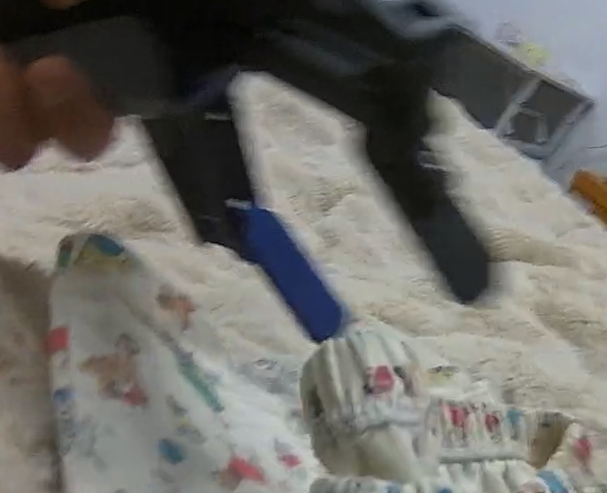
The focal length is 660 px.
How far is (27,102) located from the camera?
0.181 m

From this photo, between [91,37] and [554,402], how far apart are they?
34.4 centimetres

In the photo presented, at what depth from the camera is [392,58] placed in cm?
15.2

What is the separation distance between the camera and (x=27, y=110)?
7.20 inches

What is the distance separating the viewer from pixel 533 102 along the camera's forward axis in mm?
1902

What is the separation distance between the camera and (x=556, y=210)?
109.6 centimetres

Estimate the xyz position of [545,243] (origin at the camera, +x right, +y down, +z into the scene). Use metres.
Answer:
(0.289, -0.009, 0.759)

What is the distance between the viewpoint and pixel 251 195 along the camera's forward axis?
0.819 ft

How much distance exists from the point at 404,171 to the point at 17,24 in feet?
0.400

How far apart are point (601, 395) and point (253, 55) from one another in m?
0.350

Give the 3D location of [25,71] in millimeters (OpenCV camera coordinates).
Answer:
(-83, -54, 180)

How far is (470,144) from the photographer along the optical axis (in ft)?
3.975

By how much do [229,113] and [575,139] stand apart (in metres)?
2.028

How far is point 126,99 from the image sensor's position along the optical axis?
0.195 m

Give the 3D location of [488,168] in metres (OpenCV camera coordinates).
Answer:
(0.316, -0.142, 1.113)

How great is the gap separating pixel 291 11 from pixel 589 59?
213.5 centimetres

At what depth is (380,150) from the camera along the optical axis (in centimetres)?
16.9
